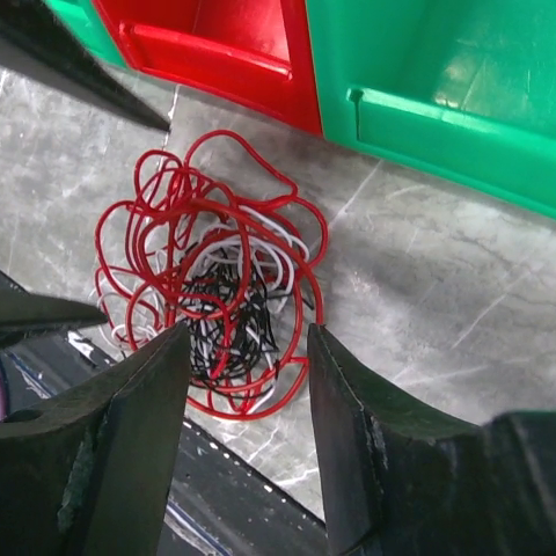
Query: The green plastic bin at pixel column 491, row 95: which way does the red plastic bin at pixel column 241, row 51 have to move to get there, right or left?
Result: right
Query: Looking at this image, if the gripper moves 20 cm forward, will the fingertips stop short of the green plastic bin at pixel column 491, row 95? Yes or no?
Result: no
